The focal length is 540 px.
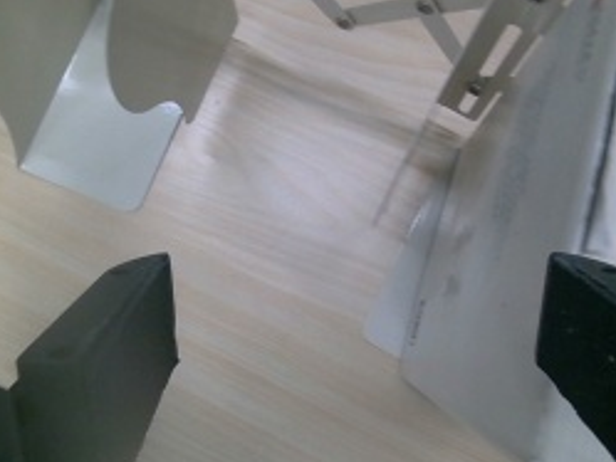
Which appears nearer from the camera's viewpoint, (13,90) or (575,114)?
(575,114)

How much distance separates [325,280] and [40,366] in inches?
10.63

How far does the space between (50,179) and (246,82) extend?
0.460 feet

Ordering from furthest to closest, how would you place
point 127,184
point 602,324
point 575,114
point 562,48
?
point 127,184
point 562,48
point 575,114
point 602,324

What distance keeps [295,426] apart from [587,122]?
0.244 m

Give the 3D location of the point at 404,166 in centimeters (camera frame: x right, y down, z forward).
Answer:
(6.1, -4.0, 34.1)

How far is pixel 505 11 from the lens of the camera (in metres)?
0.200

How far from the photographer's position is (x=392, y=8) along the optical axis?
0.264 meters

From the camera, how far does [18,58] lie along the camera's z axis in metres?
0.314

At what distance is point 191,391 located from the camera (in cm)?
32.1

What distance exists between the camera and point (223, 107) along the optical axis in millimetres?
350

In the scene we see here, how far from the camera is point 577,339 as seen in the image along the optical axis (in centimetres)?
8.7

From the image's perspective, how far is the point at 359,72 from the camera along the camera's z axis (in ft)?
1.155

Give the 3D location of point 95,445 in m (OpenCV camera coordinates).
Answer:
(-0.027, 0.028, 0.067)

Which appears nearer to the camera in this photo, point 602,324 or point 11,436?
point 11,436

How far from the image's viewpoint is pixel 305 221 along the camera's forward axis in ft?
1.103

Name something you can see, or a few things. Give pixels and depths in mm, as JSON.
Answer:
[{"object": "white book", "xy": [582, 206], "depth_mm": 128}]

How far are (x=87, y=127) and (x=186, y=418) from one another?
0.643 feet
